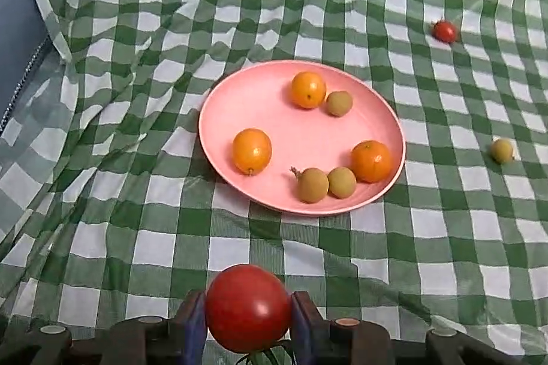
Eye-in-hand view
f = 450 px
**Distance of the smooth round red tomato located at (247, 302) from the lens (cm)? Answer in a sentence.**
The smooth round red tomato located at (247, 302) appears at a camera distance of 13.5 centimetres.

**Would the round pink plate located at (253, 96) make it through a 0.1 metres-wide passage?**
Nope

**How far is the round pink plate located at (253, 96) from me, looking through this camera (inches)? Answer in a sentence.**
The round pink plate located at (253, 96) is at a depth of 18.0 inches.

